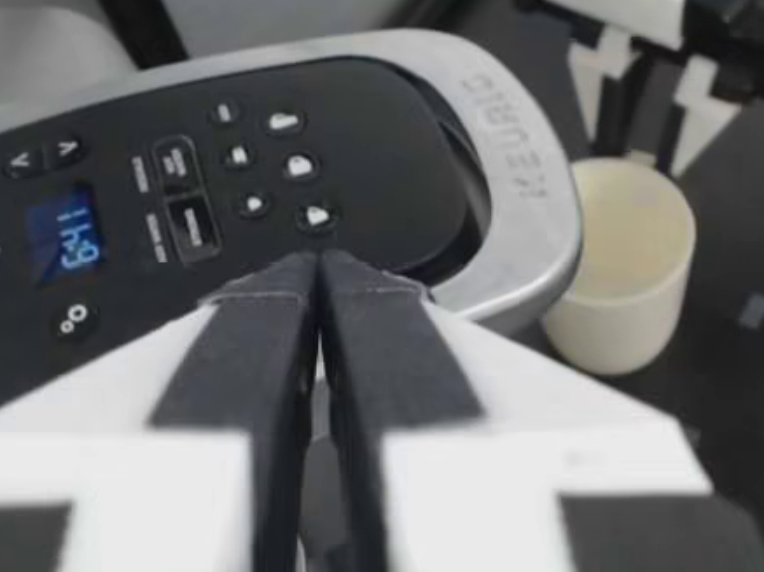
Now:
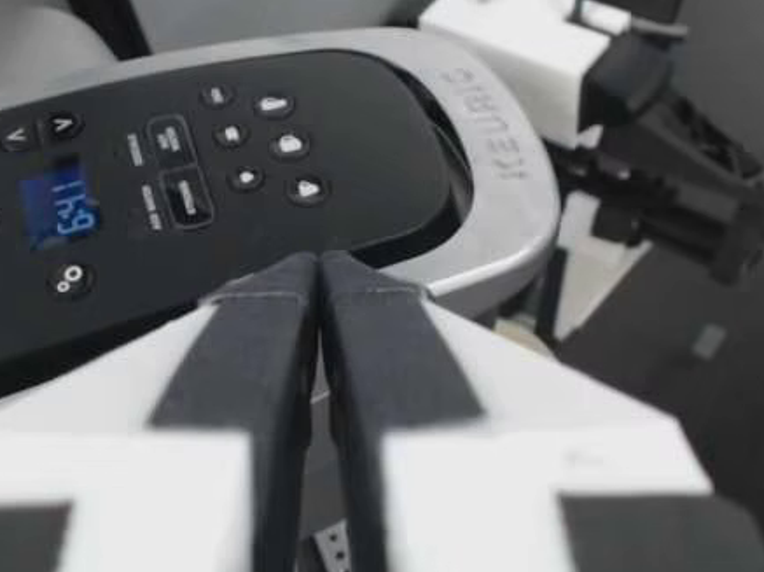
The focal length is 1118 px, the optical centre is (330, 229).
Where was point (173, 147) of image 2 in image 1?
[180, 171]
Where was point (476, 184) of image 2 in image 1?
[494, 205]
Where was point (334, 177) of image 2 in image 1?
[345, 202]
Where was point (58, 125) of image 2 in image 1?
[63, 148]
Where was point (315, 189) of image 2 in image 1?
[325, 216]
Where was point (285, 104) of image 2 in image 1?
[296, 121]
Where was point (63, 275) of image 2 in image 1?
[67, 314]
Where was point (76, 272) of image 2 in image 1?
[80, 311]
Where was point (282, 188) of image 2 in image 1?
[290, 214]
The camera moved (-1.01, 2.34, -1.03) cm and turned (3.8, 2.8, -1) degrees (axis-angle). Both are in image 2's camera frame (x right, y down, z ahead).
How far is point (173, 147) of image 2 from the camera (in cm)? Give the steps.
Match in image 1: (180, 171)
Lens distortion: small
Without the rotation = (180, 171) rotated by (-3.8, -2.8, 1) degrees = (125, 242)
Shift in y = 242 − 147 = 95 px
Pixels from centre = 242 − 229 = 13 px
Depth = (focal length × move down − pixels from centre × move ahead) ÷ shift = (1118 × 2.34 − 13 × (-1.03)) ÷ 95 = (2616.12 − (-13.39)) ÷ 95 = 2629.51 ÷ 95 = 27.7 cm
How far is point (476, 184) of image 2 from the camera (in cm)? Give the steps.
Match in image 1: (494, 205)
Lens distortion: small
Without the rotation = (494, 205) rotated by (-3.8, -2.8, 1) degrees = (438, 281)
Shift in y = 281 − 184 = 97 px
Pixels from centre = 281 − 229 = 52 px
Depth = (focal length × move down − pixels from centre × move ahead) ÷ shift = (1118 × 2.34 − 52 × (-1.03)) ÷ 97 = (2616.12 − (-53.56)) ÷ 97 = 2669.68 ÷ 97 = 27.5 cm
